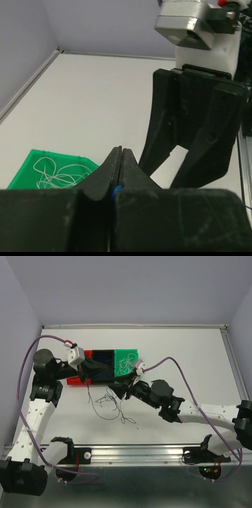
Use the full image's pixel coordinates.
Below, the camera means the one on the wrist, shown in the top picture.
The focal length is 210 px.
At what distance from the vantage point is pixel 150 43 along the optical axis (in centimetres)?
83.5

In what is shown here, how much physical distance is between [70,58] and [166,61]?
402 millimetres

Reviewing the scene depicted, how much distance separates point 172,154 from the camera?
0.521m

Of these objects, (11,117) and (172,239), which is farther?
(11,117)

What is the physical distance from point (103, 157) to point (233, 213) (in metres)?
0.515

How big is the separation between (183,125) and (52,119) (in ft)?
1.688

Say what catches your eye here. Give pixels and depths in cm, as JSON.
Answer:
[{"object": "green bin", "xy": [50, 170], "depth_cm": 48.4}]

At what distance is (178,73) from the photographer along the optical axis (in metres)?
0.197

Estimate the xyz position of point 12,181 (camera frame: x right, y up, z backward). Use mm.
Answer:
(-233, -115, -424)

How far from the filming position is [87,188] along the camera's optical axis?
0.077 metres

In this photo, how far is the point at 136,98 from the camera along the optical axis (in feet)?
2.201

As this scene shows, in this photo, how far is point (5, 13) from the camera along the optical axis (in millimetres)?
664

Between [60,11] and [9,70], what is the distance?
0.327 metres

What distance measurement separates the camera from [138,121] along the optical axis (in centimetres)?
60.7

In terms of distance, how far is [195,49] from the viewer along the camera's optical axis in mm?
181

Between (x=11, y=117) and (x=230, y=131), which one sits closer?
(x=230, y=131)

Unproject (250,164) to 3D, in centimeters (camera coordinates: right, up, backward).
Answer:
(30.0, -9.1, -48.1)

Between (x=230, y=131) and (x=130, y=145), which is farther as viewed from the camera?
(x=130, y=145)
